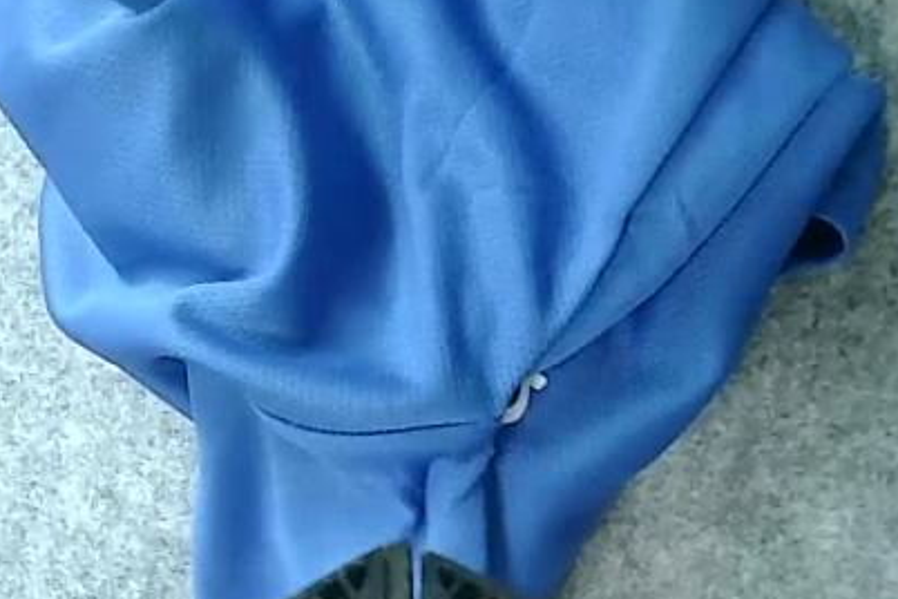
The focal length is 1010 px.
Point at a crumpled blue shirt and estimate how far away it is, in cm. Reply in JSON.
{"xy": [432, 200], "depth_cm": 18.4}
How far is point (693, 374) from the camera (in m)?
0.185
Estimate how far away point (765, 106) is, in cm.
17.1
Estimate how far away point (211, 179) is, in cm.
17.8
